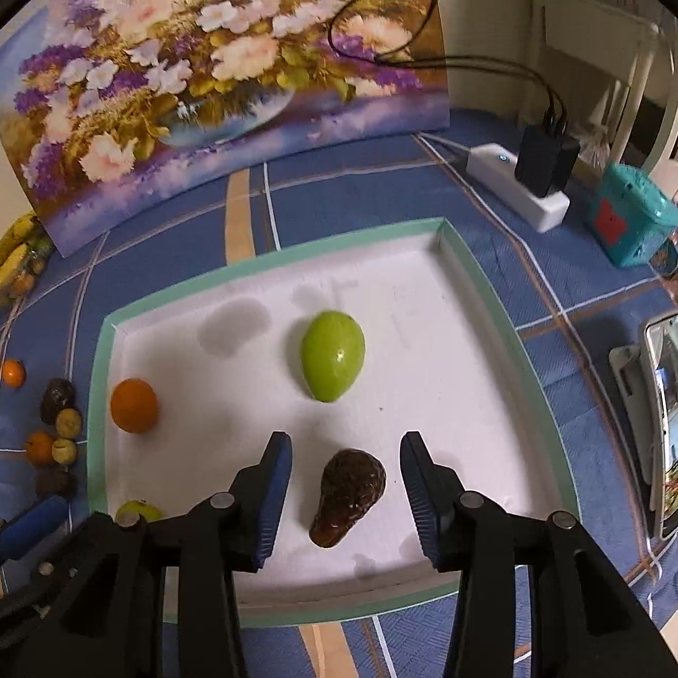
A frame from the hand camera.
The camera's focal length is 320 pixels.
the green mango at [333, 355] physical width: 3.7cm.
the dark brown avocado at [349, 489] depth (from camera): 14.5cm.
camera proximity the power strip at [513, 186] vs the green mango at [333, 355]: The green mango.
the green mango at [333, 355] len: 5.2cm.
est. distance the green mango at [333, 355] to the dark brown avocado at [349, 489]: 7.1cm.
